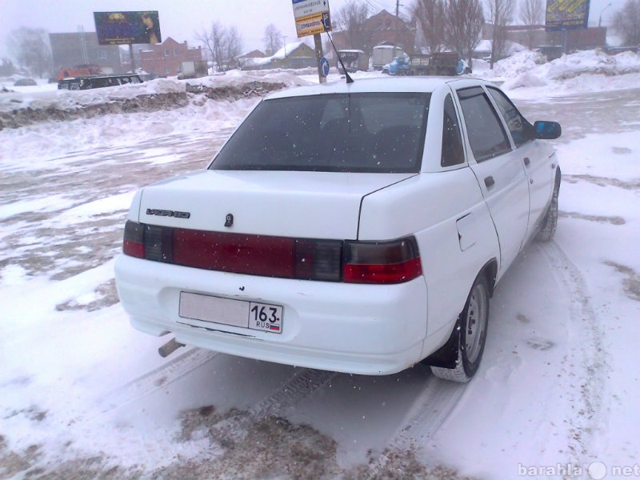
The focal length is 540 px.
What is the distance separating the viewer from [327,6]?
10.8 metres

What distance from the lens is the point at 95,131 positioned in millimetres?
15742

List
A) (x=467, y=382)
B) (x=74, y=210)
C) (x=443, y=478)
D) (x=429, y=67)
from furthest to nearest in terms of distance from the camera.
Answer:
(x=429, y=67)
(x=74, y=210)
(x=467, y=382)
(x=443, y=478)

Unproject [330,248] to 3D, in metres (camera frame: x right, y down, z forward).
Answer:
(0.05, 0.04, 2.27)

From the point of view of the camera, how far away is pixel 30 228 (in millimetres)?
6562

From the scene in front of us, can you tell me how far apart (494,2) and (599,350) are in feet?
133

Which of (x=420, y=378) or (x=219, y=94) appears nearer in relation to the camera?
(x=420, y=378)

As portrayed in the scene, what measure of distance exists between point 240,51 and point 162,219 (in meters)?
80.6

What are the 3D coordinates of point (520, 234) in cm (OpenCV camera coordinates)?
(136, -4, 366)

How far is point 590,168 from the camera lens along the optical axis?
26.5 feet

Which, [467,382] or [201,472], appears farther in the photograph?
[467,382]

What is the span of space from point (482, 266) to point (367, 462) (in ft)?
3.75

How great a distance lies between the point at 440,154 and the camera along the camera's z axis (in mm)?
2838

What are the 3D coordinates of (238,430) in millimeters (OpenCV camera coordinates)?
(-407, 947, 2674)

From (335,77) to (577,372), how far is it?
4465cm

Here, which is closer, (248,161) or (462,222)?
(462,222)

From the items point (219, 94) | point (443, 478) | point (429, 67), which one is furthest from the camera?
point (429, 67)

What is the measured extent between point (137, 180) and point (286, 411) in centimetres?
724

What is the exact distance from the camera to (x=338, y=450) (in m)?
2.50

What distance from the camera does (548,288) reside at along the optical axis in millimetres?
4102

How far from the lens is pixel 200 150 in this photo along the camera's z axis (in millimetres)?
12195

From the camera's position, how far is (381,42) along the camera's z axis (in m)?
71.1

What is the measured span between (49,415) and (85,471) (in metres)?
0.57
